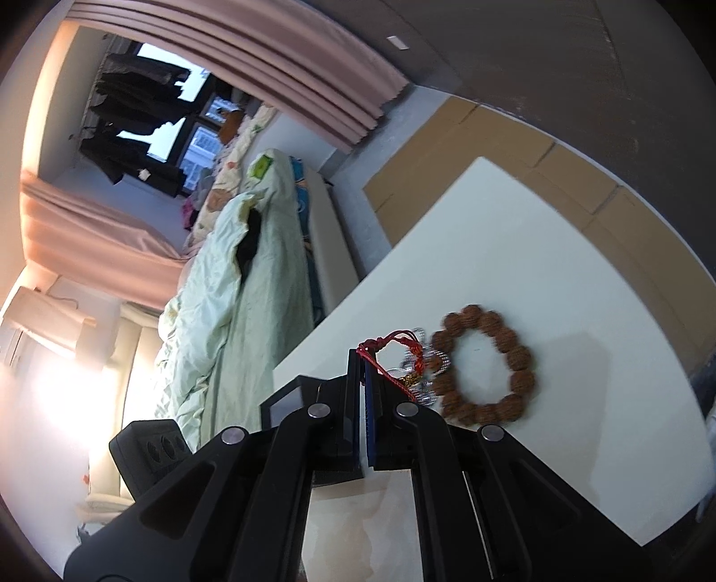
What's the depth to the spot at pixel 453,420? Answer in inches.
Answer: 7 inches
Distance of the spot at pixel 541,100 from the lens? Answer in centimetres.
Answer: 50 centimetres
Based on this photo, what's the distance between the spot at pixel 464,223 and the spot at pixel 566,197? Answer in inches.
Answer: 22 inches
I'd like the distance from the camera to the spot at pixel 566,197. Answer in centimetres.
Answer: 55 centimetres
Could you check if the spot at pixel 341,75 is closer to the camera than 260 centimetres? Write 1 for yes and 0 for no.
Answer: 1
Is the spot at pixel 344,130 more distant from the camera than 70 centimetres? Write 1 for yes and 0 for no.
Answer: 1
